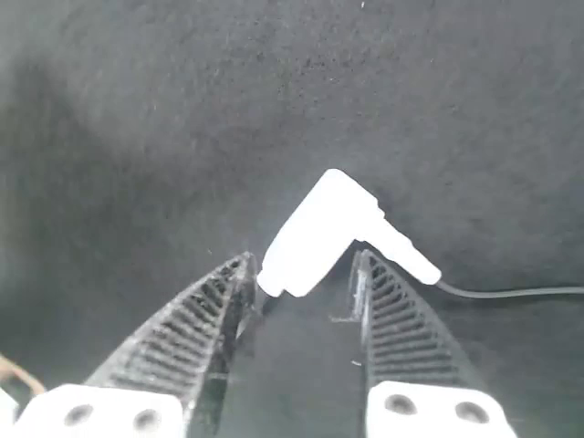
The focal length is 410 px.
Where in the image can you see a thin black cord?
(511,292)

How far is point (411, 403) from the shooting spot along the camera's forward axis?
0.247 feet

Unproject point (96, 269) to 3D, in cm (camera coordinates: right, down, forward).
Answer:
(-8.7, 2.6, 19.0)

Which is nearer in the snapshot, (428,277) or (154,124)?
(428,277)

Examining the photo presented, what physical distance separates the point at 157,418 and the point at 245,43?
0.512 feet

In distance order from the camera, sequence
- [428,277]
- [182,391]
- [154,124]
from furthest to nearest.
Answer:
[154,124] > [428,277] > [182,391]

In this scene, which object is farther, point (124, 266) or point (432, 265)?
point (124, 266)

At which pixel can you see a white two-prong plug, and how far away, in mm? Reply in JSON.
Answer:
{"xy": [328, 228], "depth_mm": 156}

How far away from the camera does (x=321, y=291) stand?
17.9 cm

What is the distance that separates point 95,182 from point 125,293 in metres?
0.05

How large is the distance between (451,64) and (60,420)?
17.8 centimetres

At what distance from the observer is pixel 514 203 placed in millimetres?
171

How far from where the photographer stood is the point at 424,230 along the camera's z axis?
17.4 centimetres

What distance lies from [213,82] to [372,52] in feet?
0.23

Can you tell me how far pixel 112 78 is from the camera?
19.0 cm

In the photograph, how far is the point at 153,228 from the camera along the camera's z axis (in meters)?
0.19

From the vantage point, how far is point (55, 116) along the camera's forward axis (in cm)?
19.3

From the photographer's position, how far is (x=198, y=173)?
0.607 ft

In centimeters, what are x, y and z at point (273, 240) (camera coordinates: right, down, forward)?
(-0.6, 1.2, 18.1)
